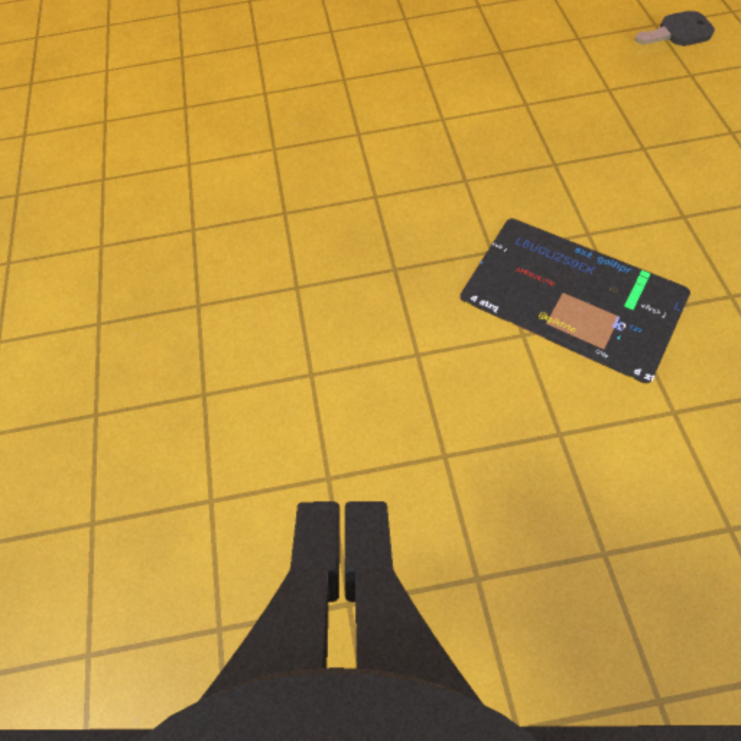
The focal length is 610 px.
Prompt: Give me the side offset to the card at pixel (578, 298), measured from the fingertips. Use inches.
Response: right: 4.0 in

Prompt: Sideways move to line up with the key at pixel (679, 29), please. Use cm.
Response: right: 18.9 cm

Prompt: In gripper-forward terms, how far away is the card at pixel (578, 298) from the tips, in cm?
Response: 14.4 cm

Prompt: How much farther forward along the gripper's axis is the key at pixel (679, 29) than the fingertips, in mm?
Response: 282 mm

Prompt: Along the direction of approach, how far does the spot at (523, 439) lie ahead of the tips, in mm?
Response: 94 mm

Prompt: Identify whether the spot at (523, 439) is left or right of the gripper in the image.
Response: right

